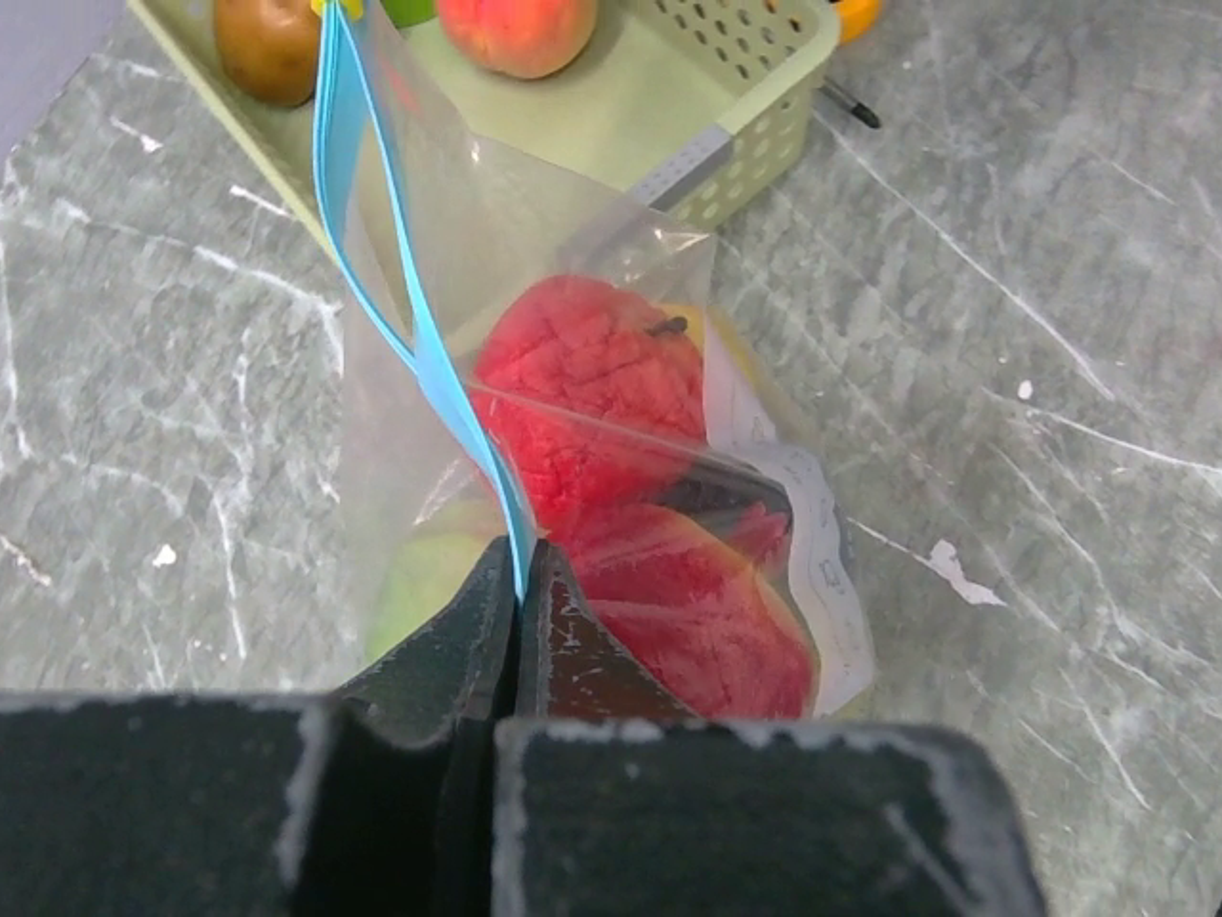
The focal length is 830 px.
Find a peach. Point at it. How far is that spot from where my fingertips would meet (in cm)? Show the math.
Where the fingertips would meet: pixel (532, 560), depth ≈ 14.9 cm
Peach: pixel (520, 37), depth ≈ 38.7 cm
Forward = object depth - fingertip depth = 38.7 - 14.9 = 23.8 cm
Right of the fingertips ≈ -1.6 cm
Down from the fingertips ≈ -21.8 cm
Distance = sqrt(forward^2 + right^2 + down^2) = sqrt(23.8^2 + (-1.6)^2 + (-21.8)^2) = 32.3 cm
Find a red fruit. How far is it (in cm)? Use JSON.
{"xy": [589, 358], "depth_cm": 20.5}
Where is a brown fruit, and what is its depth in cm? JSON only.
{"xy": [273, 37], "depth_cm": 41.0}
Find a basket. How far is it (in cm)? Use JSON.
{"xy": [678, 104], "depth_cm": 41.0}
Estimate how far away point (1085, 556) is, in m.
0.32
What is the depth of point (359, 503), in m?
0.39
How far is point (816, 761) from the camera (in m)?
0.03
